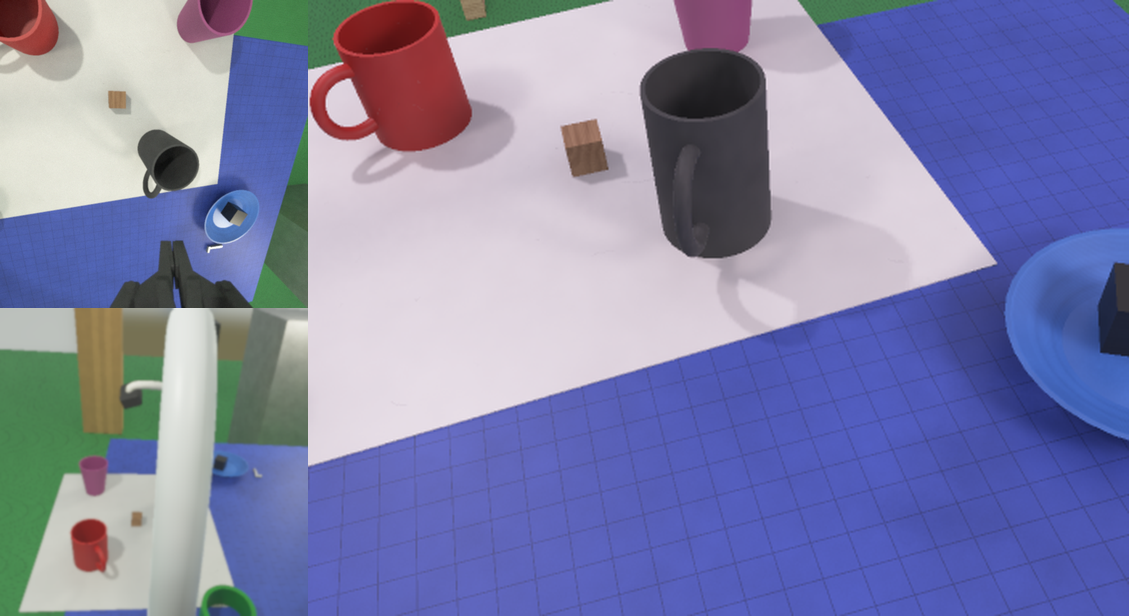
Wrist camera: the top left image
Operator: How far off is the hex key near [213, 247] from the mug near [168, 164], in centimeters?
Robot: 28.7
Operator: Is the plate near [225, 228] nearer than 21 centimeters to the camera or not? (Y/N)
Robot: N.
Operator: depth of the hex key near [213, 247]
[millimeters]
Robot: 474
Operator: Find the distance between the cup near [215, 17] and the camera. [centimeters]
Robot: 28.1
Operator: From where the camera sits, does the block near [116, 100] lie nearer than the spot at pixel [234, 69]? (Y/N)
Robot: Y.
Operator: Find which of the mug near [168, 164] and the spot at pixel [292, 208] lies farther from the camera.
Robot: spot at pixel [292, 208]
